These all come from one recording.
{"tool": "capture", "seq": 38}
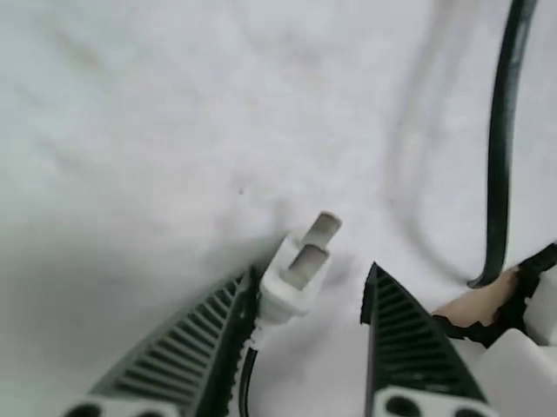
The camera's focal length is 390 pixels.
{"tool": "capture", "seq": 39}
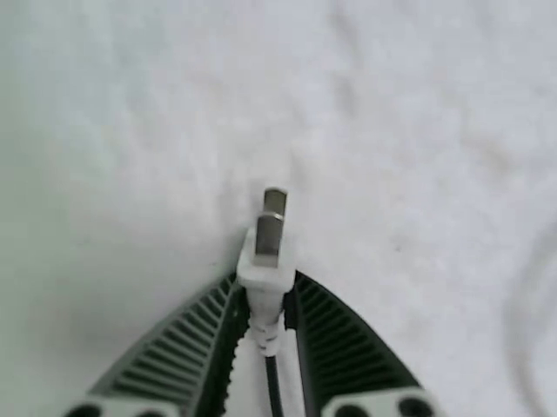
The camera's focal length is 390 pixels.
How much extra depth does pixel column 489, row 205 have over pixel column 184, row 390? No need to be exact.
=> 8 cm
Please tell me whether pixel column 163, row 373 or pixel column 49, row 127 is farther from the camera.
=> pixel column 49, row 127
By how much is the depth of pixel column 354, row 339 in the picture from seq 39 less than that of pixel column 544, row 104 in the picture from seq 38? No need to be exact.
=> 3 cm
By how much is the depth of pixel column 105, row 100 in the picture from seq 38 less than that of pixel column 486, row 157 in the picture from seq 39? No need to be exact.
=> 8 cm
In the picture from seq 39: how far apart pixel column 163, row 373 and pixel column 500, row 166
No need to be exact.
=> 15 cm
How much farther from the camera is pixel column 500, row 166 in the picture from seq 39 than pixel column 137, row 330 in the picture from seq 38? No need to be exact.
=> 4 cm
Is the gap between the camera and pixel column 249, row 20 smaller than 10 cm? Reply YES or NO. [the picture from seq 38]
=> YES
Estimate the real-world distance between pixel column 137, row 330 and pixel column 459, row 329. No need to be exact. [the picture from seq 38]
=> 15 cm
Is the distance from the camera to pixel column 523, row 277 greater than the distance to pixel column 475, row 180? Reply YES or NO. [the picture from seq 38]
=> YES
